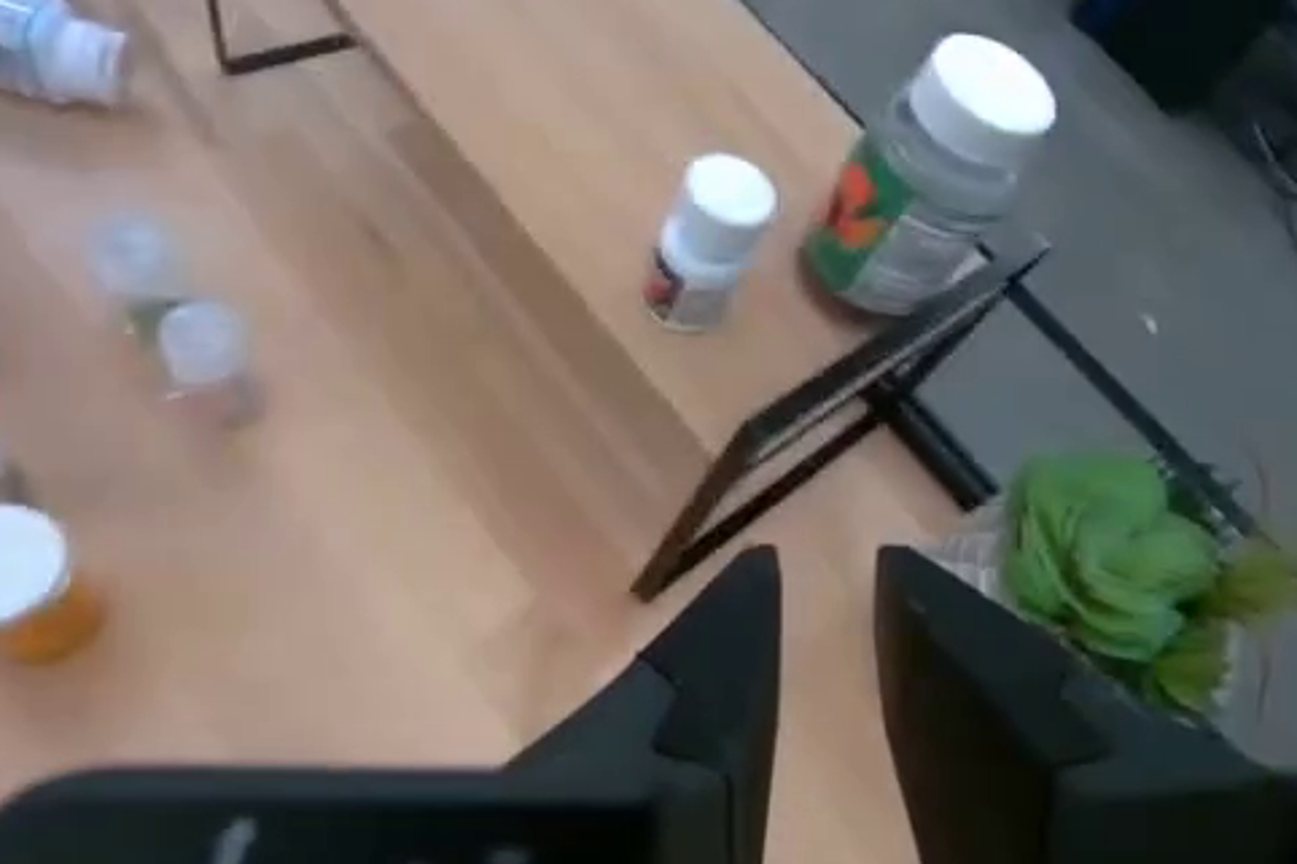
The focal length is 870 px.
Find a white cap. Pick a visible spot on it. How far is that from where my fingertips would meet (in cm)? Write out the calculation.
Where the fingertips would meet: at (838, 576), depth ~ 10.9 cm
White cap: at (983, 103), depth ~ 29.6 cm
Ahead = object depth - fingertip depth = 29.6 - 10.9 = 18.7 cm
Right of the fingertips ~ 6.8 cm
Down from the fingertips ~ -12.9 cm
Straight-line distance = sqrt(ahead**2 + right**2 + down**2) = sqrt(18.7**2 + 6.8**2 + (-12.9)**2) = 23.7 cm
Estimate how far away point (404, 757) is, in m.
0.374
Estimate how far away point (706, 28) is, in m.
0.443
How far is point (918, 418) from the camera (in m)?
0.533
